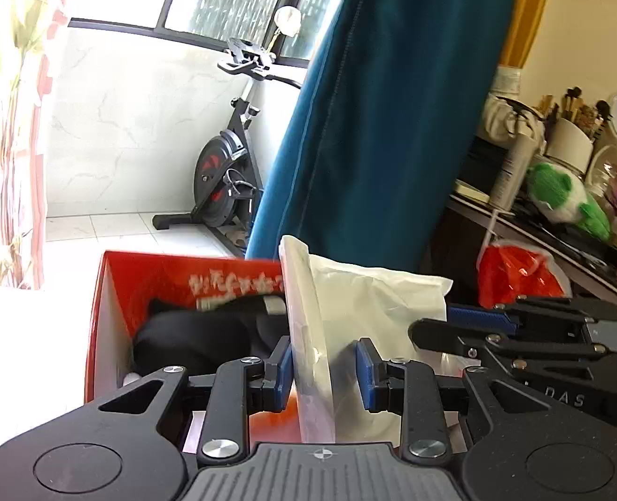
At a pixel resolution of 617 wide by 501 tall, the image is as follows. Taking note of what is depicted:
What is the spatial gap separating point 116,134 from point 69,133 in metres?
0.27

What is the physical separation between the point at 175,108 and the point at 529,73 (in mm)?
1692

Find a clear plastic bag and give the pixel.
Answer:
(359,311)

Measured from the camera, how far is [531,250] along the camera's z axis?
1.585 ft

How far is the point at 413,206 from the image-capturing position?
1.774 feet

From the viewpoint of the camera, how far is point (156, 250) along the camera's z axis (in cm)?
156.6

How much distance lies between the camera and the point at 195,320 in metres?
0.30

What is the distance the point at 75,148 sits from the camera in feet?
4.83

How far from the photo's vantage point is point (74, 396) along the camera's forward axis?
276 mm

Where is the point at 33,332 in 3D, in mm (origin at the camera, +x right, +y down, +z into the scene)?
(-338, 95, 322)

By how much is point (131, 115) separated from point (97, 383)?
1813 millimetres

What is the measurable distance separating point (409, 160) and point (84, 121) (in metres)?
1.68

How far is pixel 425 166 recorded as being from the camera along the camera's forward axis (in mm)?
507

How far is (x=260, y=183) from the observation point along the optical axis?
1.51 metres

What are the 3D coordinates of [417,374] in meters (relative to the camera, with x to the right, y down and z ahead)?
(0.031, 0.035, 0.092)

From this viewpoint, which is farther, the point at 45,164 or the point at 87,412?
the point at 45,164

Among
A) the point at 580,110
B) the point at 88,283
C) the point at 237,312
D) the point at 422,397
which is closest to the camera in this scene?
the point at 422,397

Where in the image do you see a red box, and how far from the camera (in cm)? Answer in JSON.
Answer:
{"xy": [110, 321], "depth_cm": 26.6}

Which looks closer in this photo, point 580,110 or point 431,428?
point 431,428
